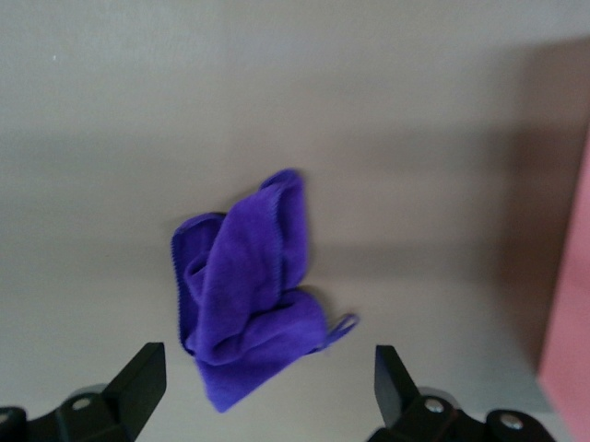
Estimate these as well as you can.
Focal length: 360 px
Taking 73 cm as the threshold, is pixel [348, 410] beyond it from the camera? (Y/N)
N.

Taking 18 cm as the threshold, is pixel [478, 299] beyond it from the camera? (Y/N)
Y.

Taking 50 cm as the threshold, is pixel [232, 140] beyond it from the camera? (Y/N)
N.

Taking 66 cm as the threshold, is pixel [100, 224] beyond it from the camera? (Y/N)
N.

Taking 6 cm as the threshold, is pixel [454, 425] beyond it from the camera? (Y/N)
Y.

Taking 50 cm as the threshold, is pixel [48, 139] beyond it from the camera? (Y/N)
N.

